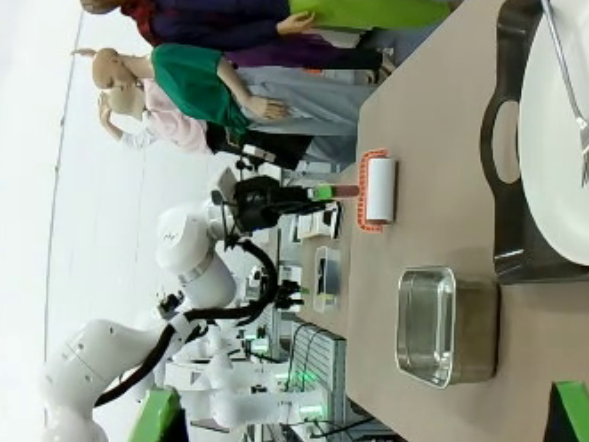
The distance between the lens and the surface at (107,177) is 4.32 meters.
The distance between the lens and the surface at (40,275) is 4.21 meters.
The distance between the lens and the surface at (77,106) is 4.30 meters.
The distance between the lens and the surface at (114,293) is 4.29 meters.
